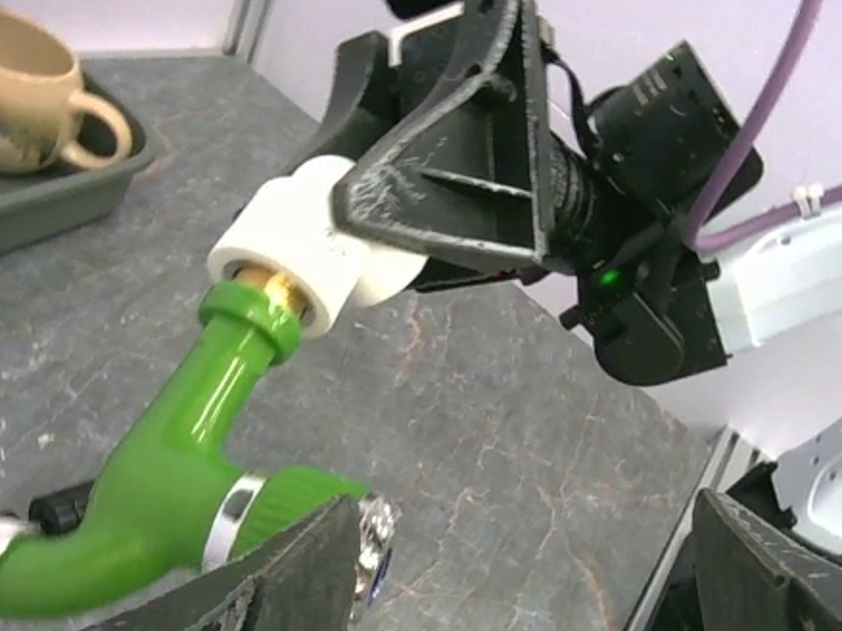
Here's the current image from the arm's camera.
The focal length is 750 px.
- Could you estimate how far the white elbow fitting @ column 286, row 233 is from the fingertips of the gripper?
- 10.8 centimeters
